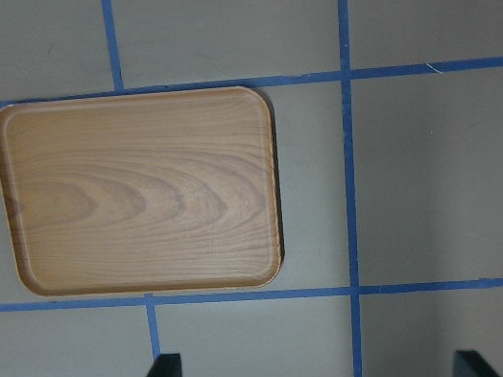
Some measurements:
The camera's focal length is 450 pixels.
Roughly how long would you say the tray is?
[A] 27.2 in [B] 59.6 in [C] 5.7 in [D] 12.4 in
Answer:
D
The tray less wide than 6.4 in?
[A] No [B] Yes
Answer:
A
Say the depth of the tray.
[A] 19.9 in [B] 37.6 in [C] 10.5 in [D] 5.6 in
Answer:
A
